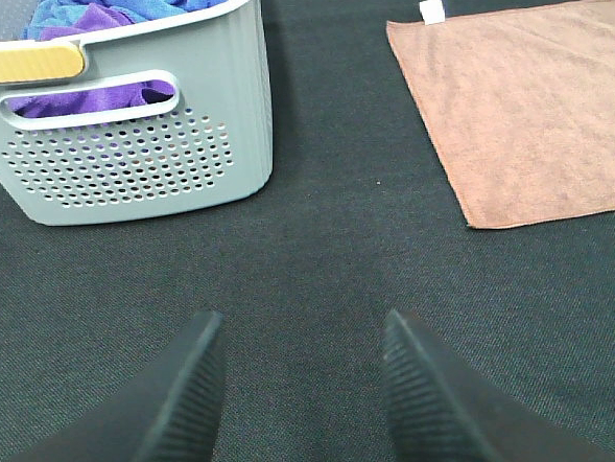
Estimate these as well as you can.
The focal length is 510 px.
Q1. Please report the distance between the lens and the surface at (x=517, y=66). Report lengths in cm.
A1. 58.3cm

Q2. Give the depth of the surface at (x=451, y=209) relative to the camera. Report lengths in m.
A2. 0.460m

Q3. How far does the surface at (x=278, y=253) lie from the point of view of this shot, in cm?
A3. 44.1cm

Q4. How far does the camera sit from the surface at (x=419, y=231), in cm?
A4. 44.7cm

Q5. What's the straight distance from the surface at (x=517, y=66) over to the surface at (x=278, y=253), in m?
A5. 0.362m

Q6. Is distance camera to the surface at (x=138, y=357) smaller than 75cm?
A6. yes

